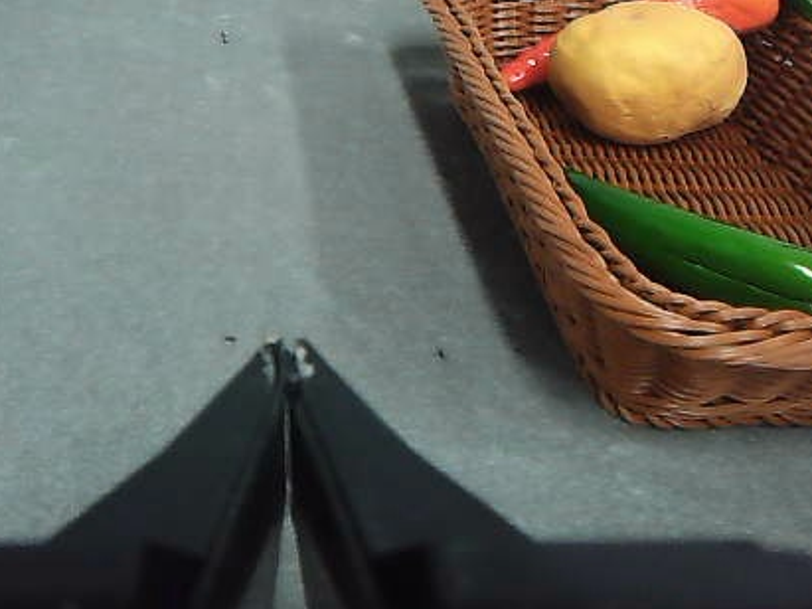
Left/right direction to push the brown wicker basket at pixel (x=568, y=279) to the green pepper at pixel (x=747, y=258): right.
the depth move for the tan potato at pixel (x=649, y=70) to reach the brown wicker basket at pixel (x=568, y=279), relative to the camera, is closer
Relative to the gripper, the tan potato at pixel (x=649, y=70) is on the right.
The way the green pepper at pixel (x=747, y=258) must go, vertically in the frame, to land at the tan potato at pixel (x=649, y=70) is up.
The vertical direction in the picture that takes the tan potato at pixel (x=649, y=70) to the brown wicker basket at pixel (x=568, y=279) is down.
